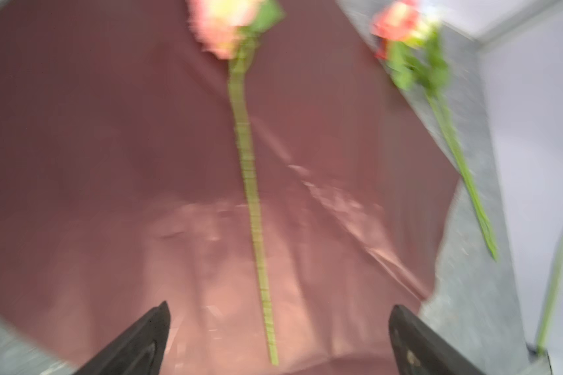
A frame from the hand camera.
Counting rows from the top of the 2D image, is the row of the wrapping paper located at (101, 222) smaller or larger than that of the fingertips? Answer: smaller
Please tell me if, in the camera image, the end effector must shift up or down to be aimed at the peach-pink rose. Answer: up
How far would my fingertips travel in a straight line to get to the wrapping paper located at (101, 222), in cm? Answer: 18.8
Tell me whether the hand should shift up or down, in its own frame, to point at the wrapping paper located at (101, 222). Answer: down
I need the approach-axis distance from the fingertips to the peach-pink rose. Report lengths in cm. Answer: 20.7
